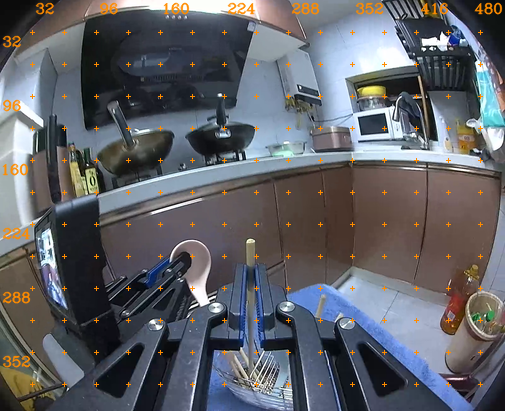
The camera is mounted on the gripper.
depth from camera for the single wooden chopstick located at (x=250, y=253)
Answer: Depth: 129 mm.
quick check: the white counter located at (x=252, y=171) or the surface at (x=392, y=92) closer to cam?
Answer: I'd say the white counter located at (x=252, y=171).
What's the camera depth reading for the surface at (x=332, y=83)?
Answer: About 1277 mm.
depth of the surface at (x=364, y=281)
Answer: Estimated at 1067 mm.
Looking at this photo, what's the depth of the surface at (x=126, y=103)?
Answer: 701 mm or so.
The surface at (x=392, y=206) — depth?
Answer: I'd estimate 811 mm.
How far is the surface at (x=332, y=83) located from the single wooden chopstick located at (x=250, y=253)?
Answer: It comes to 1828 mm.
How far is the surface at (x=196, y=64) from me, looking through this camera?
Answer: Close to 698 mm.
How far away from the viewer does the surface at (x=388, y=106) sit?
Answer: That's 1053 mm.
